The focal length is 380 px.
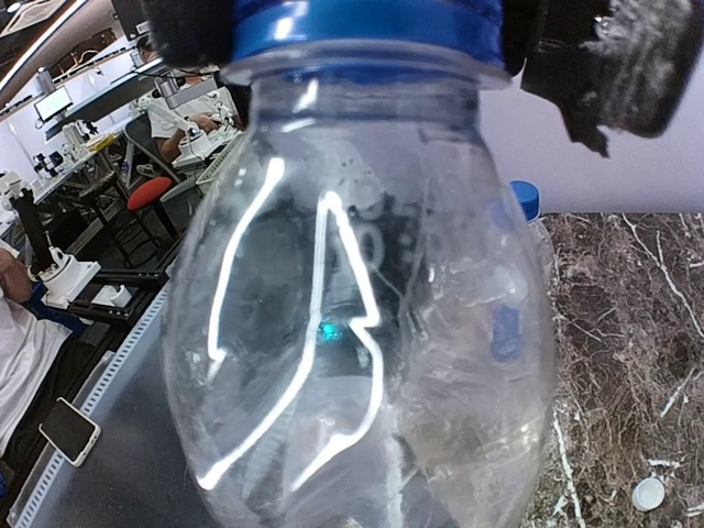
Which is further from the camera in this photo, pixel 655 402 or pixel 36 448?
pixel 36 448

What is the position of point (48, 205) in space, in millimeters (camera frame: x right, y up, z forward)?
(-2499, 511, 2527)

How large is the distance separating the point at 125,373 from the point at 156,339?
0.274 ft

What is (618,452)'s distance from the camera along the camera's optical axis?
27.3 cm

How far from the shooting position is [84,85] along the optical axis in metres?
2.593

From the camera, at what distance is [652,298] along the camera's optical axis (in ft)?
1.251

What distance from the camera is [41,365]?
0.686 metres

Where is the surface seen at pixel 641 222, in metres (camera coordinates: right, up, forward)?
(0.492, 0.069, 0.482)

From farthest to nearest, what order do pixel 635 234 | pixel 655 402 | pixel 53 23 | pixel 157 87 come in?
pixel 53 23, pixel 157 87, pixel 635 234, pixel 655 402

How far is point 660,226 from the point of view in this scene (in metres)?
0.463

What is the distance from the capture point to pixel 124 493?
6.2cm

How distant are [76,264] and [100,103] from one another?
0.403 metres

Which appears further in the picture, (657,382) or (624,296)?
(624,296)

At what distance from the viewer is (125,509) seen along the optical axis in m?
0.061

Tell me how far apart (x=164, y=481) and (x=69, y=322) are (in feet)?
3.171

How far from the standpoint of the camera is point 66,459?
0.428 metres

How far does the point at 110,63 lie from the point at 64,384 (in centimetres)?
344.7
